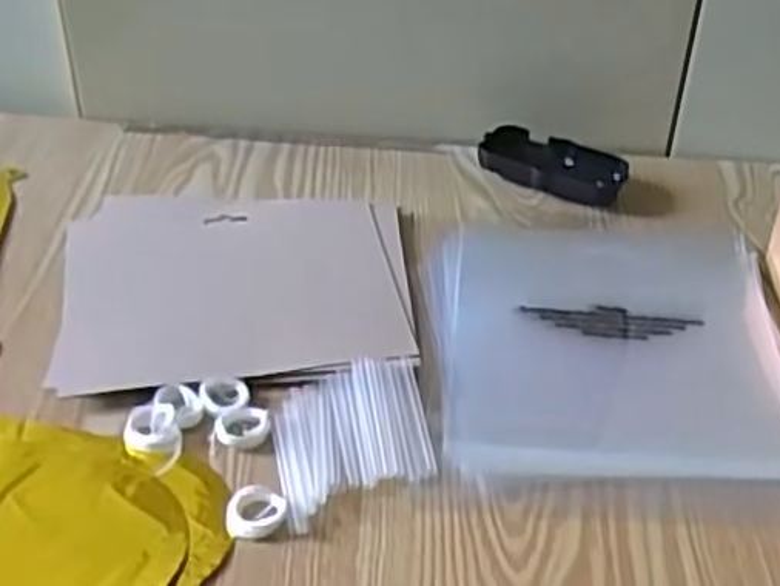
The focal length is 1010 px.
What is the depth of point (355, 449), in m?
0.521
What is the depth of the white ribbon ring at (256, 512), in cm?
47.8
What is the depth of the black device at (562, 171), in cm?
75.5
